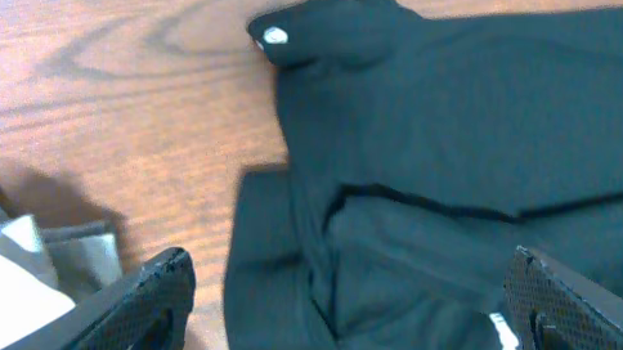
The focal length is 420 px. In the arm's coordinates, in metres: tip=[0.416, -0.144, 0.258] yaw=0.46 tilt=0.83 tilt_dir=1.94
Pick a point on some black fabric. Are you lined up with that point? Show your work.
Black fabric: pixel (498, 131)
Where the gripper would land if lowered vertically: (317, 276)
Error right in the picture ≈ 0.169 m
Error up in the picture ≈ 0.132 m
Picture right, in the arm's axes = (cos(yaw), sin(yaw)) = (cos(0.46), sin(0.46)) = (0.896, 0.444)
Picture up, in the arm's axes = (-sin(yaw), cos(yaw)) = (-0.444, 0.896)
Move = error right × picture right + error up × picture up = 0.169 × (0.896, 0.444) + 0.132 × (-0.444, 0.896) = (0.093, 0.193) m
Target = tip + move = (0.416, -0.144) + (0.093, 0.193) = (0.509, 0.049) m
Length of the move = √(0.093² + 0.193²) = 0.214 m
Lined up (within 0.02 m)? 0.214 ≥ 0.02, so no
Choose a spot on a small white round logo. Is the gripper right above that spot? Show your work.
Small white round logo: pixel (276, 36)
Where the gripper would land if lowered vertically: (317, 276)
Error right in the picture ≈ -0.046 m
Error up in the picture ≈ 0.208 m
Picture right, in the arm's axes = (cos(yaw), sin(yaw)) = (cos(0.46), sin(0.46)) = (0.896, 0.444)
Picture up, in the arm's axes = (-sin(yaw), cos(yaw)) = (-0.444, 0.896)
Move = error right × picture right + error up × picture up = -0.046 × (0.896, 0.444) + 0.208 × (-0.444, 0.896) = (-0.134, 0.166) m
Target = tip + move = (0.416, -0.144) + (-0.134, 0.166) = (0.282, 0.022) m
Length of the move = √((-0.134)² + 0.166²) = 0.213 m
Lined up (within 0.02 m)? 0.213 ≥ 0.02, so no
